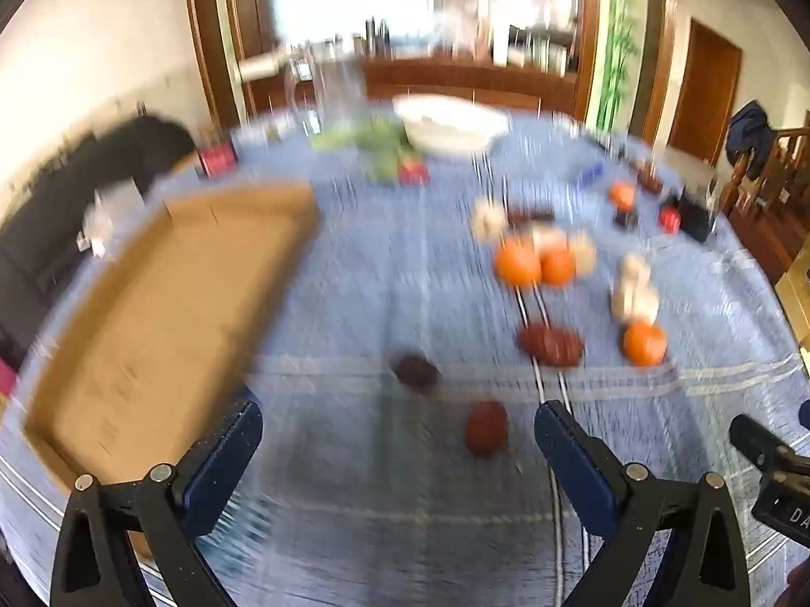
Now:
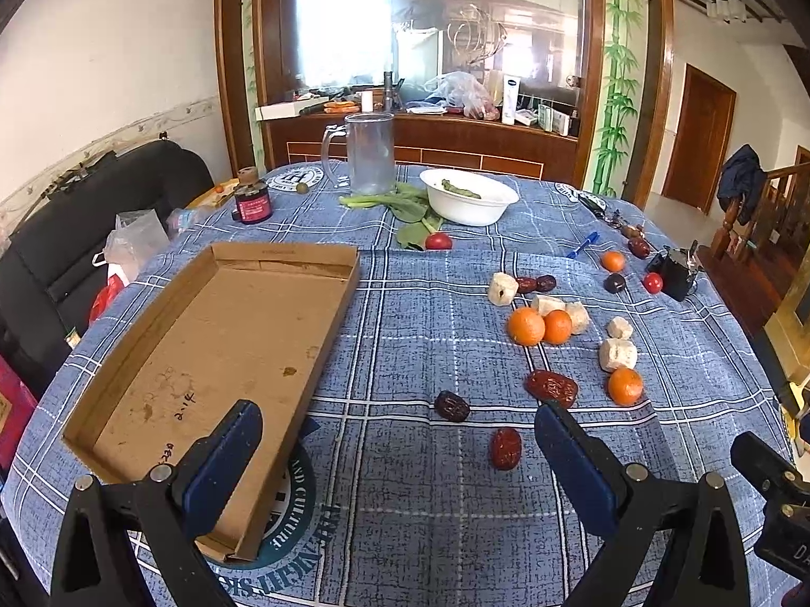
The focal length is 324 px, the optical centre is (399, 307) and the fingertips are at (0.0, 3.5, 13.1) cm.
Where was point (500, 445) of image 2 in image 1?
[479, 424]
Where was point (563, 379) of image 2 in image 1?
[565, 335]
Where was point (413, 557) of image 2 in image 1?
[359, 572]
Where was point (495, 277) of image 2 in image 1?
[480, 210]
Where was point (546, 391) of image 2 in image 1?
[544, 351]
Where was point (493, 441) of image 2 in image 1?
[470, 419]
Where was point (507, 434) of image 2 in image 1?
[489, 411]
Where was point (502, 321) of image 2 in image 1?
[488, 261]
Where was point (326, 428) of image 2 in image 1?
[263, 399]
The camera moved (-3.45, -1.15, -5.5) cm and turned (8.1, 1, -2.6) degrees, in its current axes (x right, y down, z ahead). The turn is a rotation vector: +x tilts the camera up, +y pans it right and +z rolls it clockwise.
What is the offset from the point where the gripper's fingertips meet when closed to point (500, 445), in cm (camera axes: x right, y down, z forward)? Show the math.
In image 1: (479, 424)
Lens distortion: too large to triangulate
Depth by eye ≈ 19.7 cm
Right of the camera ≈ 6.9 cm
Down from the camera ≈ 9.3 cm
From the fingertips = (right, down, depth) - fingertips = (6.9, 9.3, 19.7) - (0.0, 3.5, 13.1) = (6.9, 5.8, 6.6) cm
Between the fingers? no
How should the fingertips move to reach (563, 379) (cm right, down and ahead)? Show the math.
In image 1: (565, 335)
Lens distortion: too large to triangulate
Depth by eye ≈ 22.7 cm
Right of the camera ≈ 12.9 cm
Down from the camera ≈ 5.7 cm
From the fingertips = (right, down, depth) - fingertips = (12.9, 5.7, 22.7) - (0.0, 3.5, 13.1) = (12.9, 2.2, 9.6) cm
Between the fingers? no
